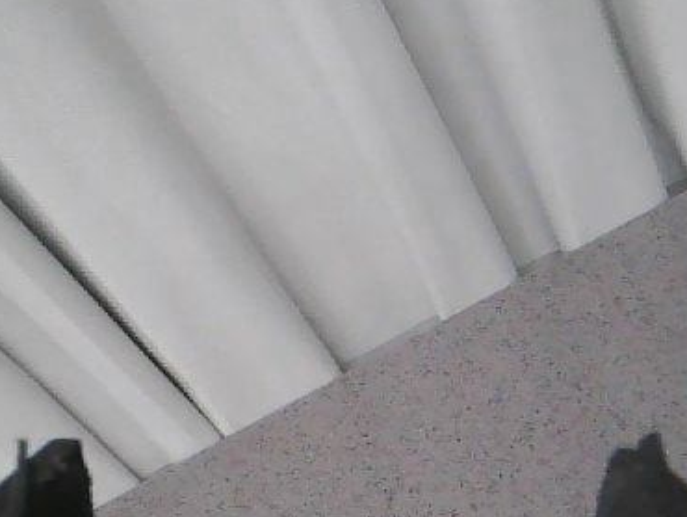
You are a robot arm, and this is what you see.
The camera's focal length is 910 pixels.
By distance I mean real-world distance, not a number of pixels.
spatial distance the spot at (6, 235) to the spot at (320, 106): 8.4 in
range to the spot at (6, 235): 22.2 in
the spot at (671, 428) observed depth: 22.8 in
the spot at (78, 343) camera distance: 24.4 in
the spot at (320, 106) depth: 23.7 in
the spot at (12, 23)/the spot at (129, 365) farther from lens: the spot at (129, 365)
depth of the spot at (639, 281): 26.4 in
